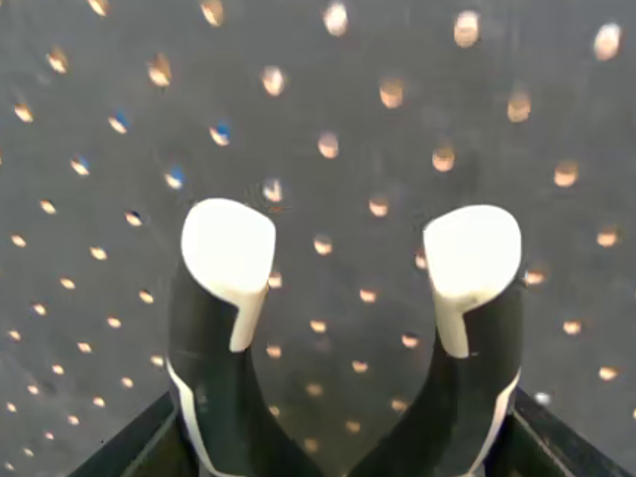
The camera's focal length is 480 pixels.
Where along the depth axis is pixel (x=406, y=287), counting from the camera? about 12 centimeters
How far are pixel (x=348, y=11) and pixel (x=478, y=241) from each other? about 6 centimeters
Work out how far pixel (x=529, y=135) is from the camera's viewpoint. about 10 centimeters
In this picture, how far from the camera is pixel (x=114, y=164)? about 12 centimeters
